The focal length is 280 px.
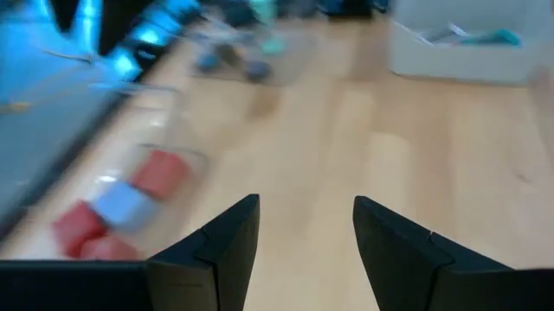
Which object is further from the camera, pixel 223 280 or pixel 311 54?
pixel 311 54

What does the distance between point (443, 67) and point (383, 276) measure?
39.7cm

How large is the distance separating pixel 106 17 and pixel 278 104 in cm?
26.4

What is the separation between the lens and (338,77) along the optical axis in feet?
1.474

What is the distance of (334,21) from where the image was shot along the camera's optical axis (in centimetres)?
56.0

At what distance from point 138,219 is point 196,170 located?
9.4 centimetres

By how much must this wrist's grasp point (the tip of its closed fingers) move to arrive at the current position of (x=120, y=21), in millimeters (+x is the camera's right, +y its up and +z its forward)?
(-132, 124, 103)

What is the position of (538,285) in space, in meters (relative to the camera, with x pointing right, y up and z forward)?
(0.034, -0.017, 0.037)

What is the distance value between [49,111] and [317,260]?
579mm

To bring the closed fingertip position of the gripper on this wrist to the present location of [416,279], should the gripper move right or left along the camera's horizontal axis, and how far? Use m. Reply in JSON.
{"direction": "right", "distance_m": 0.022}

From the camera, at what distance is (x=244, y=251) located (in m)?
0.082

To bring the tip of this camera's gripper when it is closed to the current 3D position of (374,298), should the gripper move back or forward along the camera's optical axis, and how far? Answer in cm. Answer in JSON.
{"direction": "forward", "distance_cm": 14.1}

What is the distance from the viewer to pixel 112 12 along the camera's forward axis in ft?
0.669

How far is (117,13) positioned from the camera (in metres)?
0.207

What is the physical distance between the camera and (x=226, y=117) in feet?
1.441

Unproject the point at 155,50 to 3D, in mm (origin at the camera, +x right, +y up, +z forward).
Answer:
(-257, 223, 575)

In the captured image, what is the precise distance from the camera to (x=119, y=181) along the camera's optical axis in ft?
1.169

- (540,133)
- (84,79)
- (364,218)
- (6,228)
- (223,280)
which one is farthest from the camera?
(84,79)

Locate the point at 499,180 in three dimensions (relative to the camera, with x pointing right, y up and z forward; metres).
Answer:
(0.234, -0.023, 0.296)

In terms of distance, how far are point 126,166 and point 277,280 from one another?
0.285 metres

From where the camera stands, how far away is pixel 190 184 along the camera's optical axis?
37.0 cm

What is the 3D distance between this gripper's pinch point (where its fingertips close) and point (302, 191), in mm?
225

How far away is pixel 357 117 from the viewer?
1.279 feet

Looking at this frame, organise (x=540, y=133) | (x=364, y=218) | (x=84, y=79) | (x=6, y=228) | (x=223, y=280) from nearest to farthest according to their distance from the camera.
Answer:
(x=223, y=280) → (x=364, y=218) → (x=540, y=133) → (x=6, y=228) → (x=84, y=79)

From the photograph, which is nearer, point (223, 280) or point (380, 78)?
point (223, 280)

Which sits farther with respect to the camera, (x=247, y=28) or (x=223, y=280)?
(x=247, y=28)

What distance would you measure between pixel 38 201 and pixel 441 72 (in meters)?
0.605
